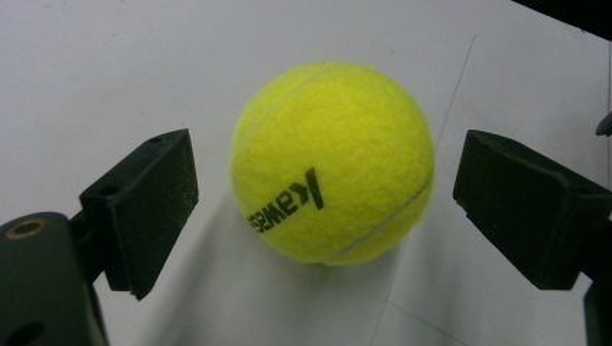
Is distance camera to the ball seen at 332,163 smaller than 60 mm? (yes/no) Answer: No.
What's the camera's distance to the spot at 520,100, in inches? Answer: 7.5 in.
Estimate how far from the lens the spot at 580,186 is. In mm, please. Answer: 63 mm.
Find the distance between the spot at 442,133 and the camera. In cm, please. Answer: 16.8 cm.
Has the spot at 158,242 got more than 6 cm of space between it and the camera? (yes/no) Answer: Yes.
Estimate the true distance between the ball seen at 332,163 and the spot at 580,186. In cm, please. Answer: 5.1 cm.
